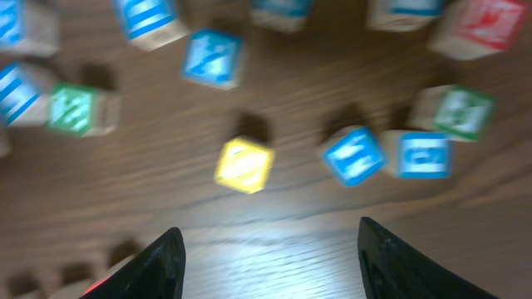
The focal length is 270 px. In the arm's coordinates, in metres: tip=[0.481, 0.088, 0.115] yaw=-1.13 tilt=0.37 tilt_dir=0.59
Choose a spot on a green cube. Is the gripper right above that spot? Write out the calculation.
Green cube: pixel (84, 106)
Where the gripper would land: (272, 182)
Error right in the image ~ -0.131 m
Error up in the image ~ 0.058 m
Image right, in the arm's axes = (cos(yaw), sin(yaw)) = (cos(-1.13), sin(-1.13)) = (0.427, -0.904)
Image up, in the arm's axes = (-sin(yaw), cos(yaw)) = (0.904, 0.427)
Move = error right * image right + error up * image up = -0.131 * (0.427, -0.904) + 0.058 * (0.904, 0.427) = (-0.004, 0.143) m
New position = tip + move = (0.481, 0.088) + (-0.004, 0.143) = (0.477, 0.231) m
Length of the move = sqrt((-0.004)**2 + 0.143**2) = 0.143 m
Lined up (within 0.02 m)? 0.143 >= 0.02, so no
